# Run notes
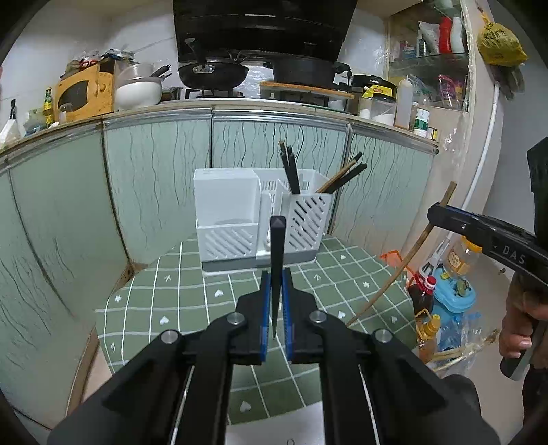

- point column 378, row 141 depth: 0.637 m
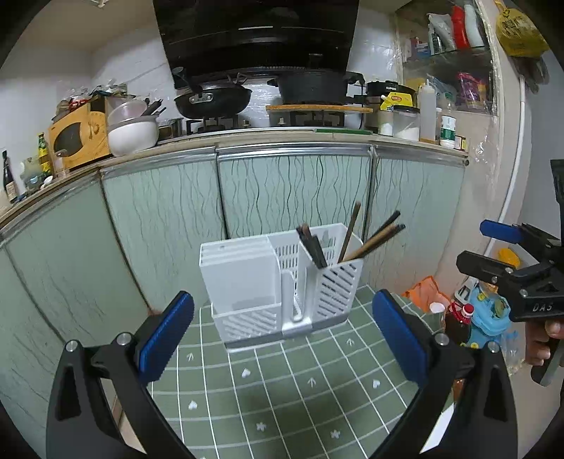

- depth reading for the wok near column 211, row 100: 0.639 m
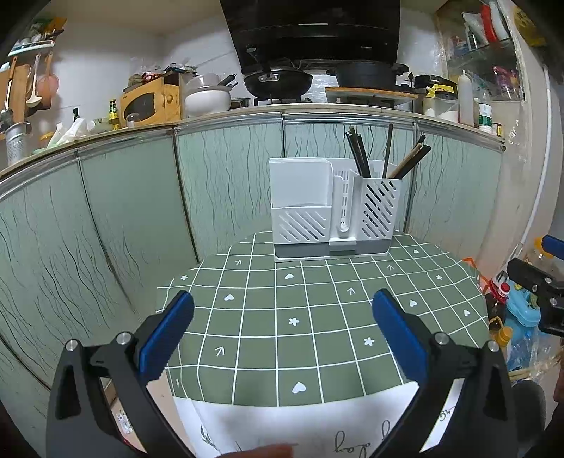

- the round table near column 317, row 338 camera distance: 0.258 m
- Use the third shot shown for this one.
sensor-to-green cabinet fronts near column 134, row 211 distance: 0.607 m
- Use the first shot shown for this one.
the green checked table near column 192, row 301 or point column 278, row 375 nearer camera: point column 278, row 375
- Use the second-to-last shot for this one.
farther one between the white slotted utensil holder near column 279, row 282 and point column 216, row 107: point column 216, row 107
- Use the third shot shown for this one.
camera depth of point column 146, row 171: 0.641 m
